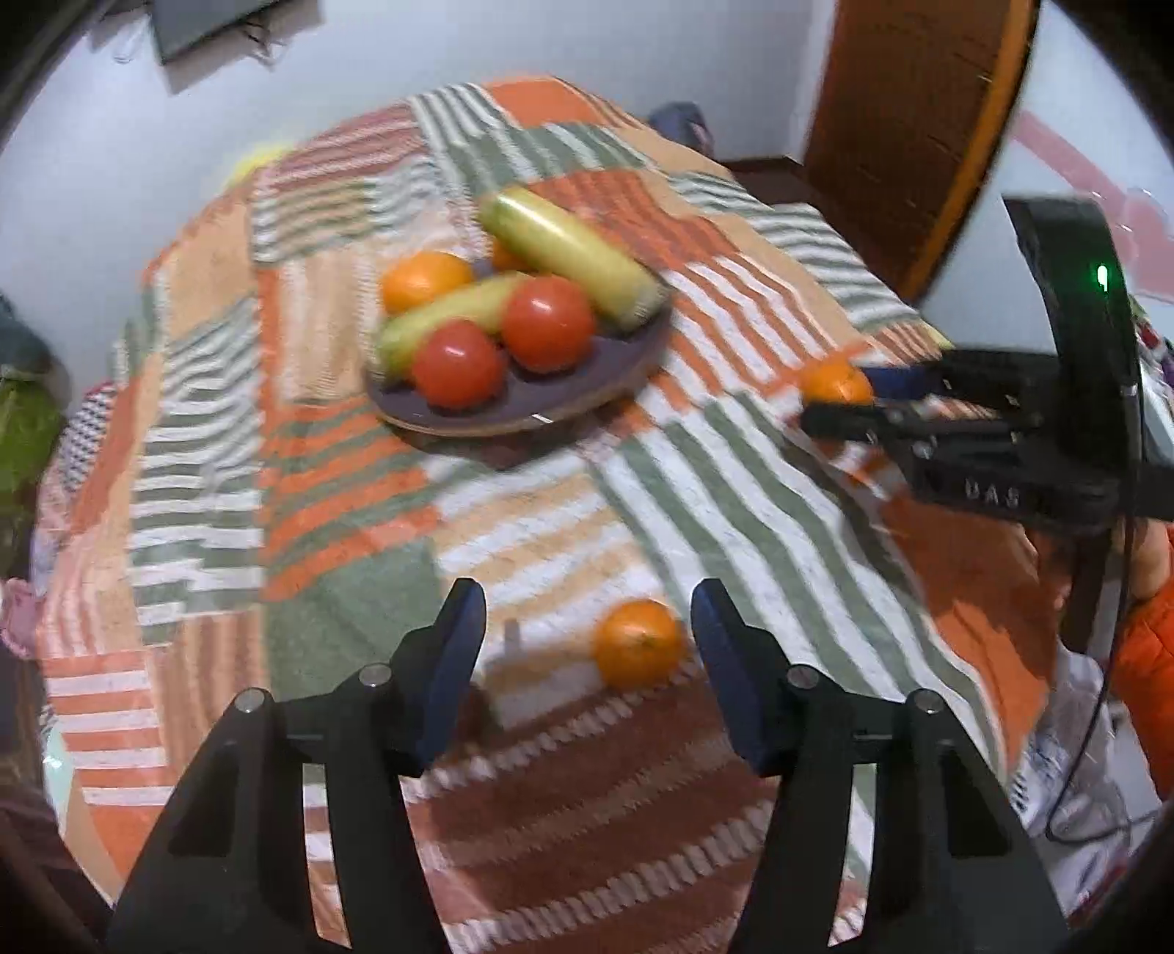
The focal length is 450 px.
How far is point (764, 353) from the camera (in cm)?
25.1
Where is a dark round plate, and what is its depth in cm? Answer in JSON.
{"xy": [617, 369], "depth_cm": 22.7}
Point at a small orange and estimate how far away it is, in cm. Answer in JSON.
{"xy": [637, 647], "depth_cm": 14.8}
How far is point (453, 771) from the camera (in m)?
0.14
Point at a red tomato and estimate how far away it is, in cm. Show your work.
Position in the image: (548, 326)
Edges: (504, 315), (592, 334)
Span in the image = √((592 - 504)² + (334 - 315)²) = 90 px
Real span ≈ 4.5 cm
Distance from the camera = focal length · real span / span in the image = 450 · 4.5 / 90 = 22.5 cm
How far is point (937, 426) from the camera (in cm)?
12.4
